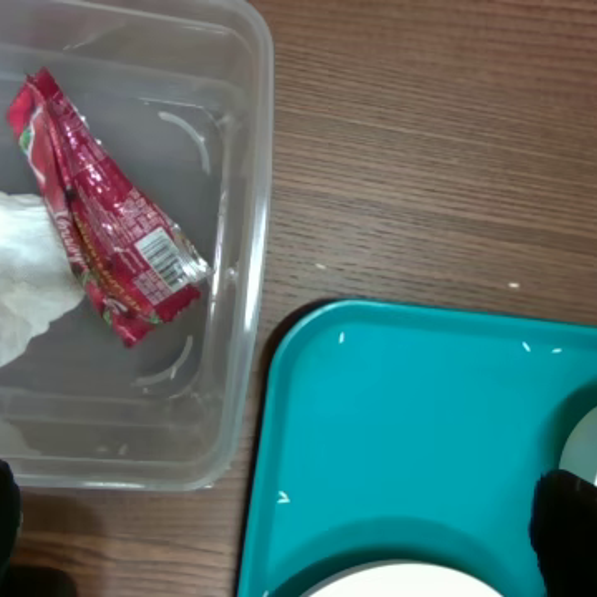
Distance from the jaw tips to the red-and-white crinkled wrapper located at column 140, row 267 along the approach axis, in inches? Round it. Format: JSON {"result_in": 7}
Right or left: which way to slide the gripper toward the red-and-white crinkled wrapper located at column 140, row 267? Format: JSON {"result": "left"}
